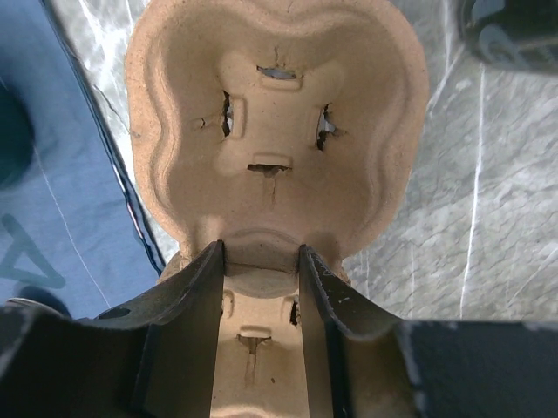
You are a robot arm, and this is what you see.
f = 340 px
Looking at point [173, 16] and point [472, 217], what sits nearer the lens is point [173, 16].
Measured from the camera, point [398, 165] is 12.6 cm away.
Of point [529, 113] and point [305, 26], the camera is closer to point [305, 26].
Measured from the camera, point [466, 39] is 19.2 cm away.
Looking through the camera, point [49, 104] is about 20.4 cm away.
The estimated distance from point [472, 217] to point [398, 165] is 14.8 cm.
